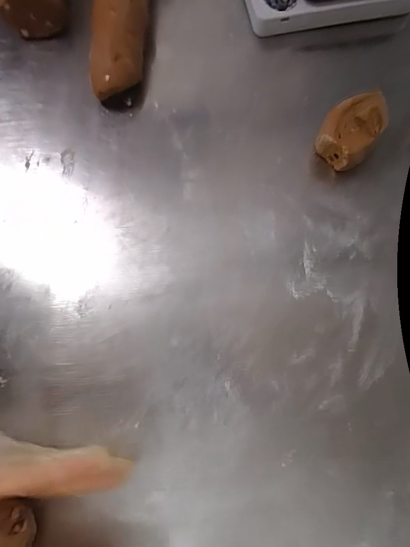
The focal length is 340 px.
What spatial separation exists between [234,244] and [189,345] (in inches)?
3.67

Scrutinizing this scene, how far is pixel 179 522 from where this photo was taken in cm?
23.9

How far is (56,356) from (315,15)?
40.7cm

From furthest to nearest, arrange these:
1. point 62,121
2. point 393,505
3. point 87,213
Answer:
point 62,121 > point 87,213 > point 393,505

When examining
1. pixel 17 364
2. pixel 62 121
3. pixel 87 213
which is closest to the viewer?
pixel 17 364

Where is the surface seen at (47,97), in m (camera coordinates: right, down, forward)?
(-0.158, -0.177, 0.344)

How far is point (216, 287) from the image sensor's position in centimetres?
28.1

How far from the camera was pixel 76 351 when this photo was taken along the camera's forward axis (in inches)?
10.72

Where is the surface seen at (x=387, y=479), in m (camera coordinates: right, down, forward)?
(0.129, 0.146, 0.241)

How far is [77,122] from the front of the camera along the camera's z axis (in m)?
0.334

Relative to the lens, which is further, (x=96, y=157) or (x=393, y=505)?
(x=96, y=157)

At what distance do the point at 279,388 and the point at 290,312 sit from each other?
0.059 metres

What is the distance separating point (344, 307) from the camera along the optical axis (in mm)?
273

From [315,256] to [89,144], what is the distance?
234 millimetres

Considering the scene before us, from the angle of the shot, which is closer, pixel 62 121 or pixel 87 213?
pixel 87 213

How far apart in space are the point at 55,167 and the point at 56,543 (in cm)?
30.0

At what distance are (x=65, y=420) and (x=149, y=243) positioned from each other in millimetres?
152

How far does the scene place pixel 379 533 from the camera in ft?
0.762

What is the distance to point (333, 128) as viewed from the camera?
0.285m

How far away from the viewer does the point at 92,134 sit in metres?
0.330

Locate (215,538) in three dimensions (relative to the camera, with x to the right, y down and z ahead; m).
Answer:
(0.007, 0.183, 0.236)

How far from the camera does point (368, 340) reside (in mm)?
266
